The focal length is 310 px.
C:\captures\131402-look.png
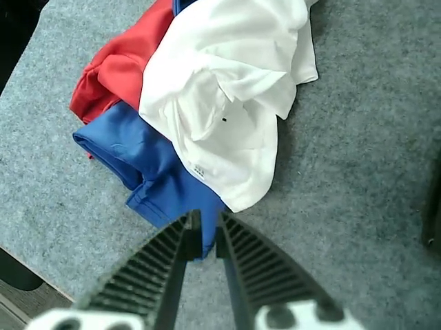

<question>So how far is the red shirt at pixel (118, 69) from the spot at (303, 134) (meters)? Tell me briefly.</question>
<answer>Approximately 0.182 metres.</answer>
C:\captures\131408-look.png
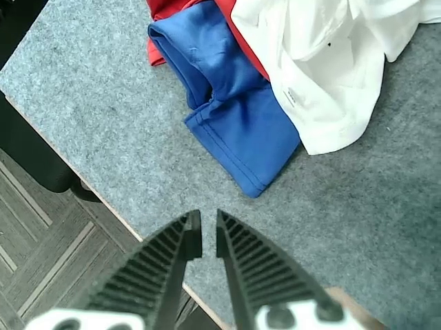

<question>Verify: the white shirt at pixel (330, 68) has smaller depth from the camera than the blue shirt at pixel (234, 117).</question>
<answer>Yes</answer>
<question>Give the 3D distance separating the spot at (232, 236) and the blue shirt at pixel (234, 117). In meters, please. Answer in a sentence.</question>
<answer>The distance is about 0.184 metres.</answer>
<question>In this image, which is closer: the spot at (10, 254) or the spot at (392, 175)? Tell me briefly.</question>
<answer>The spot at (392, 175), it seems.</answer>
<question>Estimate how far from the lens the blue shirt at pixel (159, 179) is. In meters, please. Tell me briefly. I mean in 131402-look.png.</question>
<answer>0.308 metres.</answer>
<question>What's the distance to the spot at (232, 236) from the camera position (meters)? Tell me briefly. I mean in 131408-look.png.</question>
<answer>Looks like 0.115 metres.</answer>
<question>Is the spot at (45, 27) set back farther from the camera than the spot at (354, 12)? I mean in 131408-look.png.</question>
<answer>Yes</answer>
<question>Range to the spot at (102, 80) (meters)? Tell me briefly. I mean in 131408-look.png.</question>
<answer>Close to 0.337 metres.</answer>
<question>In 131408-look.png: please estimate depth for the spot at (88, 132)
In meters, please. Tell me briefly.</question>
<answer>About 0.336 metres from the camera.</answer>
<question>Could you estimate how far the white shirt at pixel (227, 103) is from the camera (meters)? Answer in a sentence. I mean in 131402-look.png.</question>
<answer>I'd say 0.238 metres.</answer>
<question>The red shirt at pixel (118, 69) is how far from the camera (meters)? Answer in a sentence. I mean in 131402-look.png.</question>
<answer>The red shirt at pixel (118, 69) sits about 0.283 metres away.</answer>
